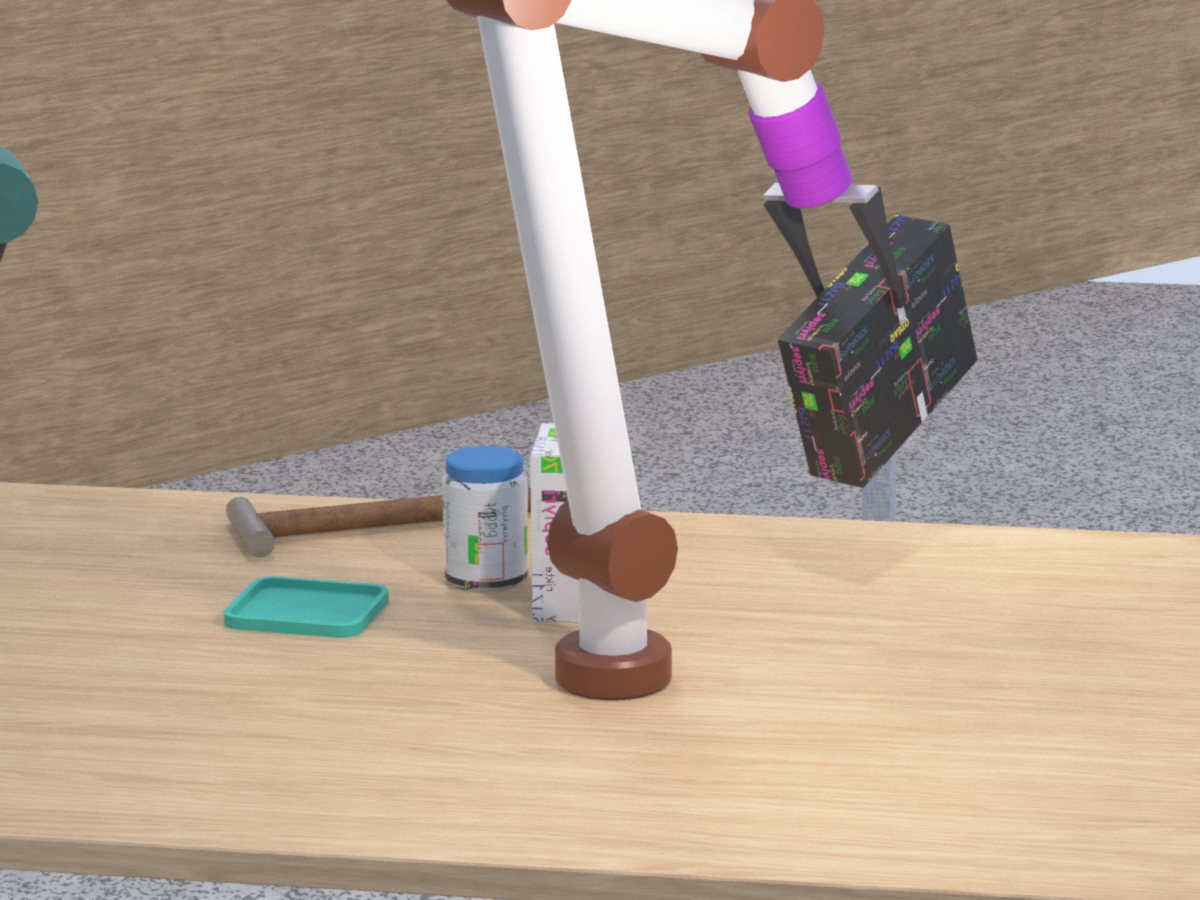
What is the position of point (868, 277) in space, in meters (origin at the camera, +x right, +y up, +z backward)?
(0.240, 0.154, -3.595)

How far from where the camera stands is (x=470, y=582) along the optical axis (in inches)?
147.27

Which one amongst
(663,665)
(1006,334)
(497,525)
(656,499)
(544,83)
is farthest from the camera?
(1006,334)

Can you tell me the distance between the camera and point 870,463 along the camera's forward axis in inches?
141.89

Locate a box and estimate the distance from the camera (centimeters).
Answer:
[878,353], 357.9 centimeters

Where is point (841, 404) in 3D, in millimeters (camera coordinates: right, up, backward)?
(214, 40, -3549)

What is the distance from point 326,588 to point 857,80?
415.5cm

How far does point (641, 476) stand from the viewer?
7.034 m

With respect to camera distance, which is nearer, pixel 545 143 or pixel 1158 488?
pixel 545 143

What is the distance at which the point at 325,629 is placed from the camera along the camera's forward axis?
363.4 centimetres

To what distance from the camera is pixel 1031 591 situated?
373.5 cm

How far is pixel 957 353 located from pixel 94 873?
3.204 feet

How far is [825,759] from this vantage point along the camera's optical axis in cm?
334.5

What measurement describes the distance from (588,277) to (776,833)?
501 millimetres

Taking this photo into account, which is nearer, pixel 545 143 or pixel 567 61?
pixel 545 143

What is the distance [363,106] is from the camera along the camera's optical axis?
278.77 inches

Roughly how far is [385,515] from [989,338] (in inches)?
159.58

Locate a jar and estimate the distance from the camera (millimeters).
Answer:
(485, 519), 3719 millimeters

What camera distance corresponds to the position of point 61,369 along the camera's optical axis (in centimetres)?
684.5
